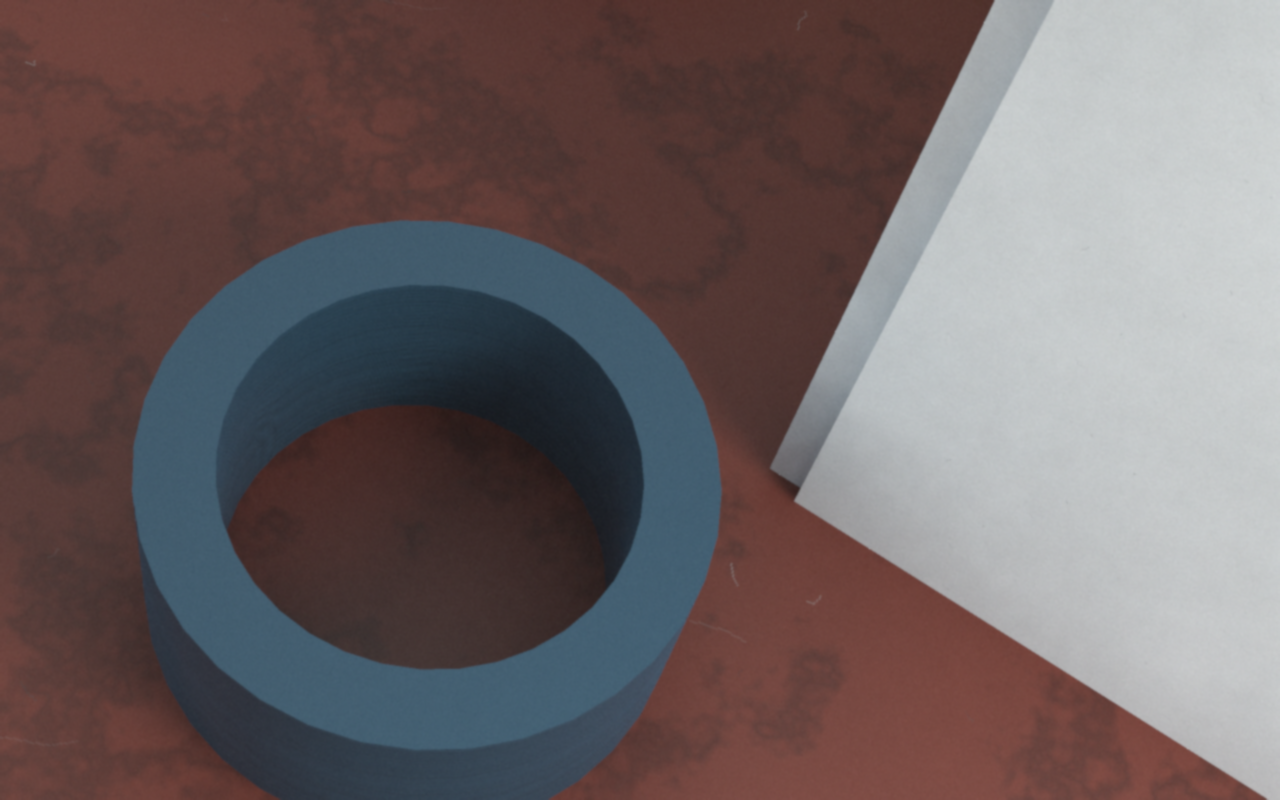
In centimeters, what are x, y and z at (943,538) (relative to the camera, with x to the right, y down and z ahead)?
(6.0, 2.7, 41.9)

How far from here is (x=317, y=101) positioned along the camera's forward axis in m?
0.468

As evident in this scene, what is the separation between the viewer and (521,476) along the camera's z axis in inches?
17.02

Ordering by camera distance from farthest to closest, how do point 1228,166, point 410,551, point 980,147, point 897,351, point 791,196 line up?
point 791,196 → point 410,551 → point 897,351 → point 980,147 → point 1228,166

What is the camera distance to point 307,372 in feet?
1.334

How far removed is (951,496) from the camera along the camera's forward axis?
1.331 ft

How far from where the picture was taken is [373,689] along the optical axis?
356 millimetres

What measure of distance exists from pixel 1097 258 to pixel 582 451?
0.125 meters

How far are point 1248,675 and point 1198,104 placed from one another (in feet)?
0.461

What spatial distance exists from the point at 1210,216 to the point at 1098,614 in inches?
4.67

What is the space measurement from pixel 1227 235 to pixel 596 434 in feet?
0.456

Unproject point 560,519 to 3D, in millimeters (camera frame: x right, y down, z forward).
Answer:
(-16, 24, 429)

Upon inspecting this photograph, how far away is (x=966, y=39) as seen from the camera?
1.658 feet

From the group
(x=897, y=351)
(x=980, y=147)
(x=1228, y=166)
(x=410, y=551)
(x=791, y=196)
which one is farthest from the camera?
(x=791, y=196)

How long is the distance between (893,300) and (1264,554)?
0.254ft

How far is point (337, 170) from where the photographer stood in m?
0.460

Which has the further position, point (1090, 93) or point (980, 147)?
point (980, 147)

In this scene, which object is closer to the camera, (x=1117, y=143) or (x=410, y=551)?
(x=1117, y=143)

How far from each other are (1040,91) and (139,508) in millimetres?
167

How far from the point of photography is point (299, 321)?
386 millimetres

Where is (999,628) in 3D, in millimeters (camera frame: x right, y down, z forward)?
(73, 47, 433)

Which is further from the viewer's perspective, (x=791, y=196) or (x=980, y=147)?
(x=791, y=196)

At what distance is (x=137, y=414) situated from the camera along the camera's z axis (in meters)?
0.425
